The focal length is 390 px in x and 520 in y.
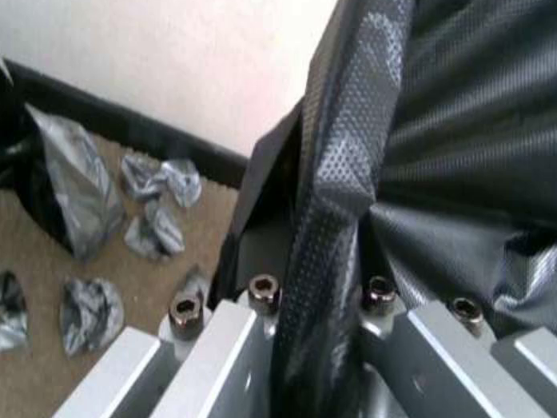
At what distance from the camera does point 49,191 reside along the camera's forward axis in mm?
360

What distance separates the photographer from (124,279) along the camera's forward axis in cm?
44.8

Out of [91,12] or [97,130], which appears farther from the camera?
[97,130]

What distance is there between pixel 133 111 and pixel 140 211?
0.10 metres

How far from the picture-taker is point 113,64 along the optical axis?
43.8 cm

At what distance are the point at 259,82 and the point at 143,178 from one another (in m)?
0.18

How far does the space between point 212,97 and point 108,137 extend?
146 millimetres

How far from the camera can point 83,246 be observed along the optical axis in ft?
1.25

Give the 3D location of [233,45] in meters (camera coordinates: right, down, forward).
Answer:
(-0.051, -0.137, 0.431)

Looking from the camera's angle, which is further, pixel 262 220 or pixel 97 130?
pixel 97 130

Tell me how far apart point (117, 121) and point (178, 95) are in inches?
3.39

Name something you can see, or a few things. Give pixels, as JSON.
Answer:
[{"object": "dimpled black bag", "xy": [327, 220]}]

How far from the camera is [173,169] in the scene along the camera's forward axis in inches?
20.90

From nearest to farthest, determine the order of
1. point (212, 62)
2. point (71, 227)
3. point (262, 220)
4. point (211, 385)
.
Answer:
point (211, 385) → point (262, 220) → point (71, 227) → point (212, 62)

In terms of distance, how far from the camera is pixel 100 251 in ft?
1.45

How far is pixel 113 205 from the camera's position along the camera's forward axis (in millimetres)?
401

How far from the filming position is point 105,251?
1.462 feet

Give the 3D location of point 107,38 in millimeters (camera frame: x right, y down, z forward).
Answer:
(-189, -141, 416)
